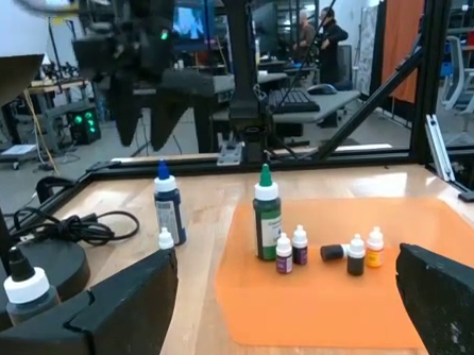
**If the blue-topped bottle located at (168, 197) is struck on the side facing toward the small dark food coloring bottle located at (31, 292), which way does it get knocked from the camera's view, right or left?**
right

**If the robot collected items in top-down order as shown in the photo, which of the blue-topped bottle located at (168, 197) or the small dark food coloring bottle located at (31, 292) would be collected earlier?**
the blue-topped bottle

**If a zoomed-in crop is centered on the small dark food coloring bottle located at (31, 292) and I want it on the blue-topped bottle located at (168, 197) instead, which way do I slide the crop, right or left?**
right

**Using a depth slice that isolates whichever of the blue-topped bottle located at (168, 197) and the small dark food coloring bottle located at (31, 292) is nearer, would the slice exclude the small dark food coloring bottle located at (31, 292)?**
no

